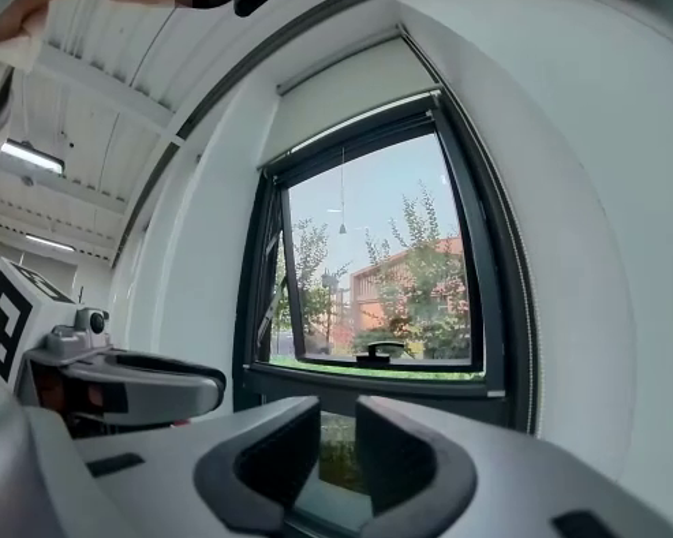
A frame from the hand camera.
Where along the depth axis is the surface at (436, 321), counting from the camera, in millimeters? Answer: 560 mm
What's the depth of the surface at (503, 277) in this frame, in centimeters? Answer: 31.9 cm
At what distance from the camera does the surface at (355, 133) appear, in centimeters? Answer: 63.9 cm
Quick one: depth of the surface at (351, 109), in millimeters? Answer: 610 mm
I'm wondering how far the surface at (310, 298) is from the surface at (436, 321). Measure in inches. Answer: 18.4 in
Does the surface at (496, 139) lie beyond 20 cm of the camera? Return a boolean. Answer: true
